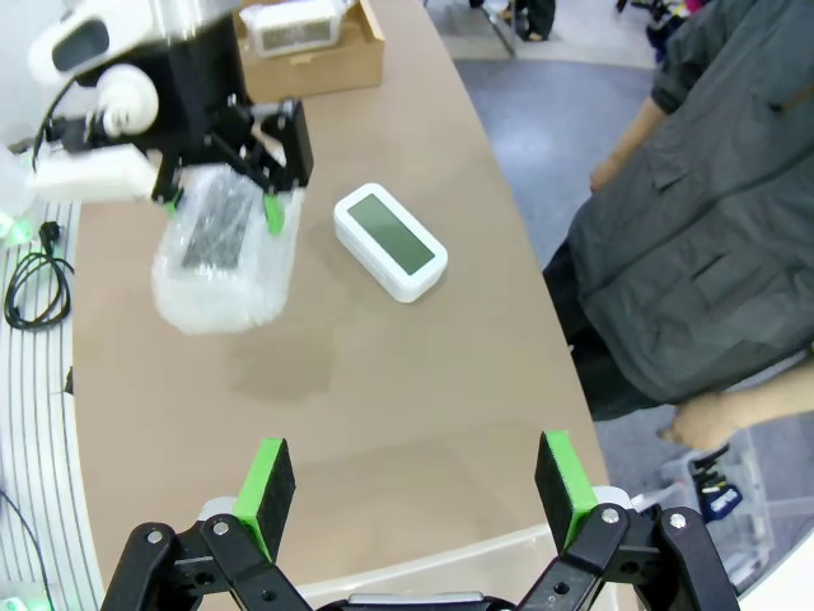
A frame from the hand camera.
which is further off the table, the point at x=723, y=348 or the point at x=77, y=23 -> The point at x=77, y=23.
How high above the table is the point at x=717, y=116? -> 22.7 centimetres.
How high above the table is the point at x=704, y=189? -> 17.2 centimetres.
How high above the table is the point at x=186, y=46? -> 35.0 centimetres.
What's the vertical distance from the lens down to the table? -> 49.3 centimetres.
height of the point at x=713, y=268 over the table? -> 13.1 centimetres.
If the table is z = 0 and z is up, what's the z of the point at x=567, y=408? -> 0.0 centimetres.
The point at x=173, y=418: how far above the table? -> 0.0 centimetres.
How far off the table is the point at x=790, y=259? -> 22.1 centimetres.
